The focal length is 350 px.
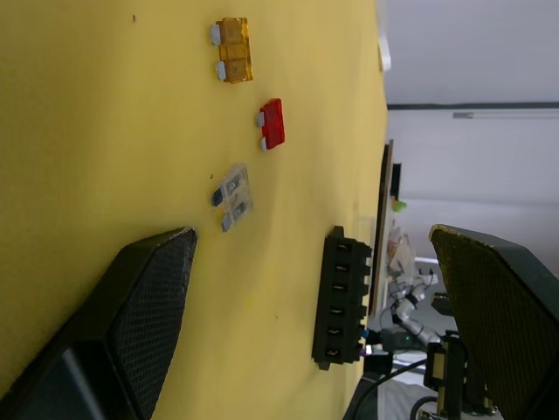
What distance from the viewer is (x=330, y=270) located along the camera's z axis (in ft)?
0.811

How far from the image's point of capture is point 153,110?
0.270 feet

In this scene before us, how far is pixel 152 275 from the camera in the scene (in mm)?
68

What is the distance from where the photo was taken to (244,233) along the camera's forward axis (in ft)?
0.425

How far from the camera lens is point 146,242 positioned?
0.249 feet

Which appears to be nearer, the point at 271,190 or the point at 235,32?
the point at 235,32

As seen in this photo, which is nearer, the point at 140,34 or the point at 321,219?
the point at 140,34

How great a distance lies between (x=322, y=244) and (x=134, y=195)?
0.188m

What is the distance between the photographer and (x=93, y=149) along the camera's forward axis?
0.222ft

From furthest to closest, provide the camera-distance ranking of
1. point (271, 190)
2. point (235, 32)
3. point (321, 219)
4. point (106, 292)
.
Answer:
1. point (321, 219)
2. point (271, 190)
3. point (235, 32)
4. point (106, 292)

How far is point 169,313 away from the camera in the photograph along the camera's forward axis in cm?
7.5

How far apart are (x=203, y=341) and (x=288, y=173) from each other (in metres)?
0.091

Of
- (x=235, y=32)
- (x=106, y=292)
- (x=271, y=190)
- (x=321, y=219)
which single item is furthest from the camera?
(x=321, y=219)

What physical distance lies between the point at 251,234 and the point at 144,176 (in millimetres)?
60

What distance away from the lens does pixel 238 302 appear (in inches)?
4.99

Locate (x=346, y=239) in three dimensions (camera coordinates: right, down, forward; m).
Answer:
(0.055, 0.025, 0.254)

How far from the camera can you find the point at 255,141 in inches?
5.22

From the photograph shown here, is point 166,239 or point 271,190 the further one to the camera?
point 271,190

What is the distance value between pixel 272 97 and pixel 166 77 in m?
0.067

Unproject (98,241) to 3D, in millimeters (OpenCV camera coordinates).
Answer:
(-36, 7, 70)

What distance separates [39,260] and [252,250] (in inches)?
3.31

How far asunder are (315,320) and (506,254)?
0.194 metres

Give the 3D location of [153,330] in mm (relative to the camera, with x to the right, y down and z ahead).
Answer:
(-24, 25, 68)
